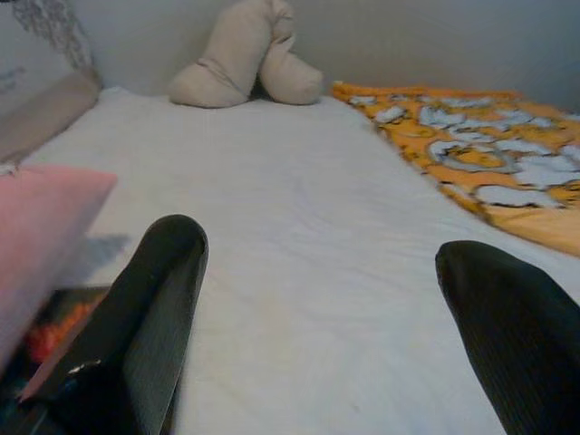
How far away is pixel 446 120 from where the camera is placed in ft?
3.42

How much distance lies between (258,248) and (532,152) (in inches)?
28.54

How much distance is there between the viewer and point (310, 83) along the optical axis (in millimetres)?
1109

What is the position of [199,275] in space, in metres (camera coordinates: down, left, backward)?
(0.016, 0.025, -0.098)

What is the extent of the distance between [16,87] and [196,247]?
2.961 feet

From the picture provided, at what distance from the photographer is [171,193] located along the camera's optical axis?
0.60m

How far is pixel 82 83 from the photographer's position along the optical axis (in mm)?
1025

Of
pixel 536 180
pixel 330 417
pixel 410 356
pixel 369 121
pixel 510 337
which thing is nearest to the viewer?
pixel 510 337

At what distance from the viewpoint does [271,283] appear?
0.42 m

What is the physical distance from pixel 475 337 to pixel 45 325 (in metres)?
0.38

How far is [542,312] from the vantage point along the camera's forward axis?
0.07 metres

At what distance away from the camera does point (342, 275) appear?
44.5 cm

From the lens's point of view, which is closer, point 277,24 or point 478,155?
point 478,155

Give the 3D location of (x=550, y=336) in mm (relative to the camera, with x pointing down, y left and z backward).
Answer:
(20, -44, -62)

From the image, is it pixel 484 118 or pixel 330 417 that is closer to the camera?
pixel 330 417

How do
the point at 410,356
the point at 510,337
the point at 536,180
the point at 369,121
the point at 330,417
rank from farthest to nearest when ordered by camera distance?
the point at 369,121
the point at 536,180
the point at 410,356
the point at 330,417
the point at 510,337

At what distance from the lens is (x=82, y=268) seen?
0.42m

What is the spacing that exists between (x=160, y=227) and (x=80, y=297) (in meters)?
0.34

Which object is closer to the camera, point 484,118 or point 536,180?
point 536,180

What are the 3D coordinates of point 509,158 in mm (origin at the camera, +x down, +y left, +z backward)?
(-130, -479, -807)

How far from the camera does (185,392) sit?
0.30 metres

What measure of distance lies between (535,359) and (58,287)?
437mm

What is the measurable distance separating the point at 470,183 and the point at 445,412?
0.48 metres
